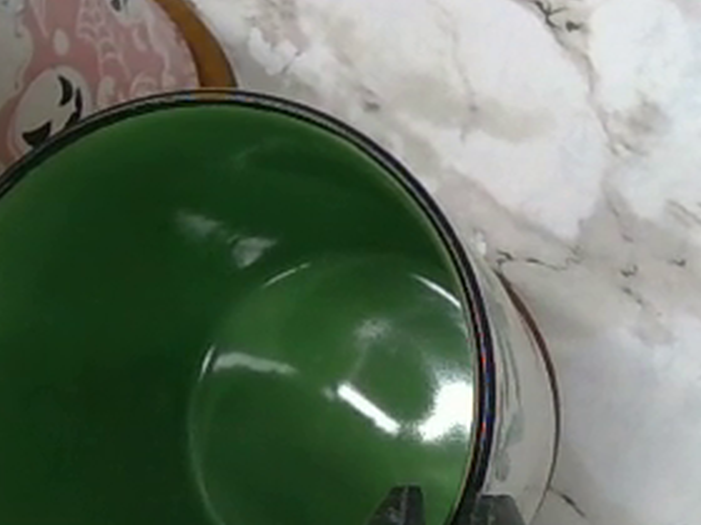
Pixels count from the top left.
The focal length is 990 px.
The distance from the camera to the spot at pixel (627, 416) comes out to 0.262 m.
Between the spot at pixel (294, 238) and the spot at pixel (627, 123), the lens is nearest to the spot at pixel (294, 238).
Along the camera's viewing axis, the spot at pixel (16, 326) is 0.192 m out.
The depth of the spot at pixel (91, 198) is 0.189 m.
